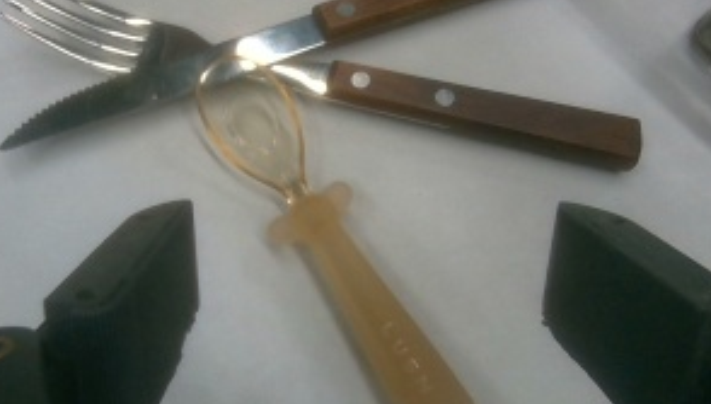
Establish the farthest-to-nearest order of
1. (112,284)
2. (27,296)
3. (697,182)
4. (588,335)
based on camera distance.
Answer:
(697,182) → (27,296) → (588,335) → (112,284)

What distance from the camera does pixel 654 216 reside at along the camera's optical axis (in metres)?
0.167

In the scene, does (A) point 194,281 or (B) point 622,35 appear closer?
(A) point 194,281

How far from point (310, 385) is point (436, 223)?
0.198ft

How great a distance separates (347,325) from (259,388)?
3.0 cm

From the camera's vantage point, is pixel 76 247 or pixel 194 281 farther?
pixel 76 247

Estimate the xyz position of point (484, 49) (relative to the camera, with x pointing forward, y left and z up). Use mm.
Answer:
(182, -44, 52)

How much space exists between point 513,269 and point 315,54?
0.306 feet

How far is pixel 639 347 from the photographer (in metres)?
0.077

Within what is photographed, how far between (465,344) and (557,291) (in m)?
0.060

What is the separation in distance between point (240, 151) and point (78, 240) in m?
0.056

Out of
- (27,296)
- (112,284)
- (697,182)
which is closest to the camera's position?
(112,284)

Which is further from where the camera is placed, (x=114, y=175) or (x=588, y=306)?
(x=114, y=175)

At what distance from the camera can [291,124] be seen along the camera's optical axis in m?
0.169

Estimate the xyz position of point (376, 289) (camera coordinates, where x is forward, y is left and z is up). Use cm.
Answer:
(14.4, -0.5, -2.4)

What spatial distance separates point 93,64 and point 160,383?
0.133m

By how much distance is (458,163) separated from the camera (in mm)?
169

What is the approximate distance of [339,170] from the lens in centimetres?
16.6

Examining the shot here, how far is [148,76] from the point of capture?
0.164m

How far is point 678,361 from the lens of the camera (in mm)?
70

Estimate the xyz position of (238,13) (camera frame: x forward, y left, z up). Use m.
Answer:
(0.182, 0.041, 0.066)

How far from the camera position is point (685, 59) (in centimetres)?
18.4

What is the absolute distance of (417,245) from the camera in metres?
0.161
